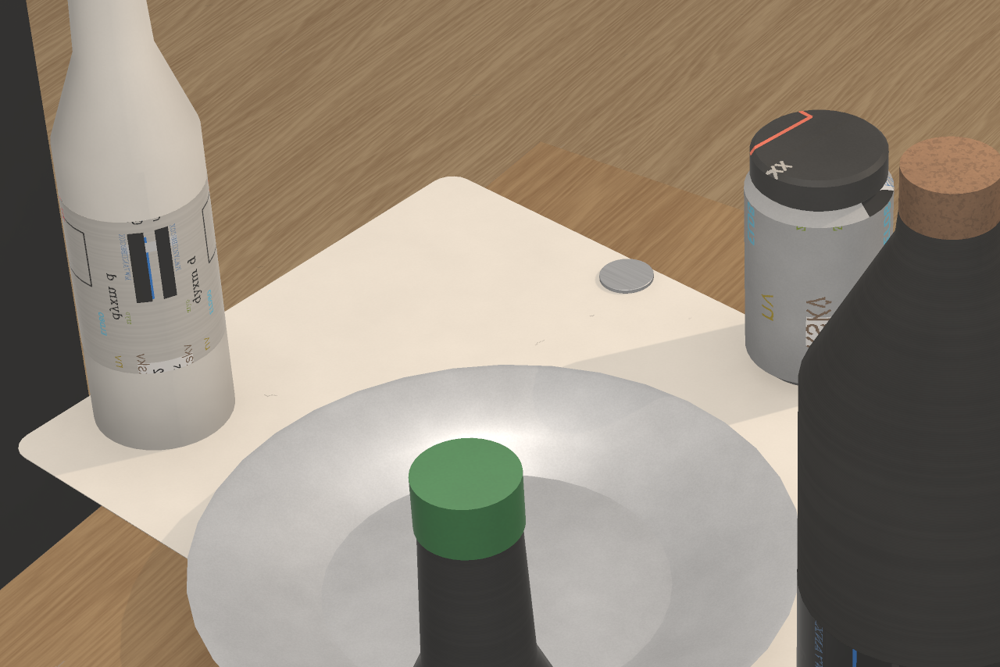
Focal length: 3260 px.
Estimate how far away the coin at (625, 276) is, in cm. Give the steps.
Actual size ≈ 2.4 cm
Edges: (599, 276), (653, 276)
Size in the image = 653 − 599 = 54 px
Depth = focal length × actual size ÷ size in the image = 3260 × 2.4 ÷ 54 = 144.9 cm
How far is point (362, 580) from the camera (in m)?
1.274
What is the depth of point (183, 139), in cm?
128.1
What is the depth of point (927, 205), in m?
0.931
